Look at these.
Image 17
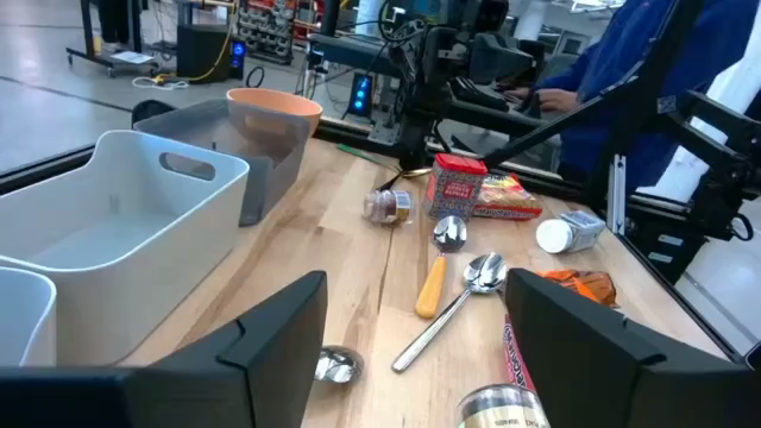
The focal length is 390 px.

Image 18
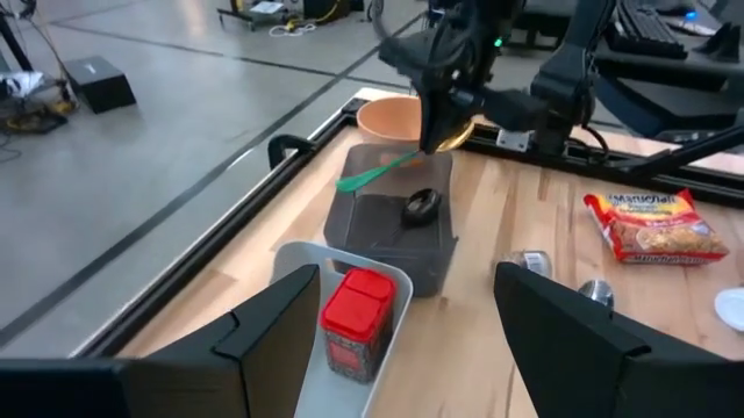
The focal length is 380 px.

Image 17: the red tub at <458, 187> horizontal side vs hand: Right.
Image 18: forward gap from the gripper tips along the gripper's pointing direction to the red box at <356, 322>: 15.4 cm.
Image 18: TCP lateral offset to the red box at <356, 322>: 2.6 cm left.
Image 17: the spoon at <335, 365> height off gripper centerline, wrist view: 13.4 cm down.
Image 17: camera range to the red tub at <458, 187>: 51.6 cm.
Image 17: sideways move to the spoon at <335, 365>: 4.4 cm left.
